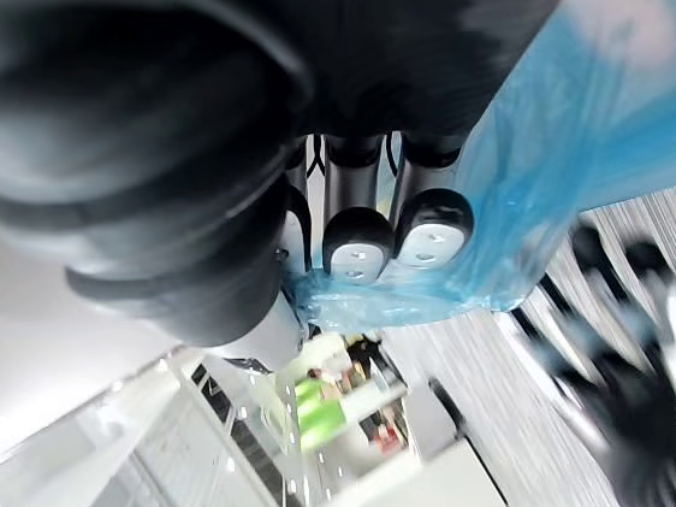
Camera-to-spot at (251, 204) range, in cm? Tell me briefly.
7 cm, roughly.
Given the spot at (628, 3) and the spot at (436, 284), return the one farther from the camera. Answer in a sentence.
That would be the spot at (628, 3).
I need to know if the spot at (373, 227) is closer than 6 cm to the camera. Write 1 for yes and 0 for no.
0
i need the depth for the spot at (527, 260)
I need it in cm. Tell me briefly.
Close to 21 cm.
